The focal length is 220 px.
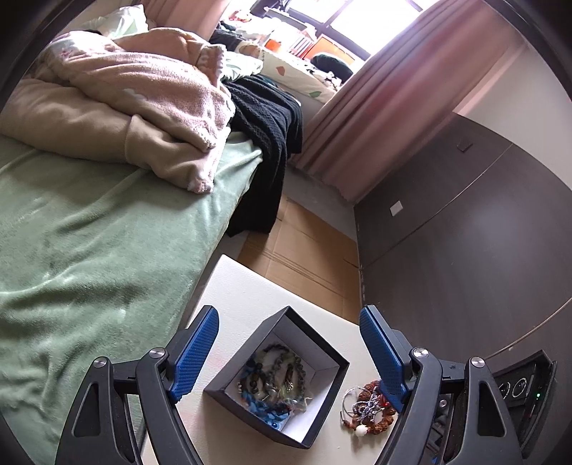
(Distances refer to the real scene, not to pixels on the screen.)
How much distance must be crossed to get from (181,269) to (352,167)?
145.6 cm

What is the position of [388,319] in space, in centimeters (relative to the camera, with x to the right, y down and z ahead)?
(45.7, 32.0, 88.7)

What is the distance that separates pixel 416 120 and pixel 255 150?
1.241 metres

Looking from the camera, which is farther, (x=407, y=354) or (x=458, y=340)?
(x=458, y=340)

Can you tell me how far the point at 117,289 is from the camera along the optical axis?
0.172 meters

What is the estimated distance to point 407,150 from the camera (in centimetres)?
124.1

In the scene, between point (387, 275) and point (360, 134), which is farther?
point (360, 134)

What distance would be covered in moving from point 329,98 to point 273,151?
1017 millimetres

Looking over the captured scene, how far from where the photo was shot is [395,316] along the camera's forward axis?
86.3 centimetres

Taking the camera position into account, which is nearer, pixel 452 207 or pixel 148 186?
pixel 148 186

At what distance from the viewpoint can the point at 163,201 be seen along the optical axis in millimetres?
265

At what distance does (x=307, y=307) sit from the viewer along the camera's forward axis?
0.310 meters

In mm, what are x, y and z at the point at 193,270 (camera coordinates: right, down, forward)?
(-114, 27, 247)

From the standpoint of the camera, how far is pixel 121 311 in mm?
167

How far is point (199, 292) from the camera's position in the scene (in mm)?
264

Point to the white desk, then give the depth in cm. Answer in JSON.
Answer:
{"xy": [243, 290], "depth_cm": 26.6}

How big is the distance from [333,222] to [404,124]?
0.841 m

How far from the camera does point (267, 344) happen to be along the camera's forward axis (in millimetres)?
239
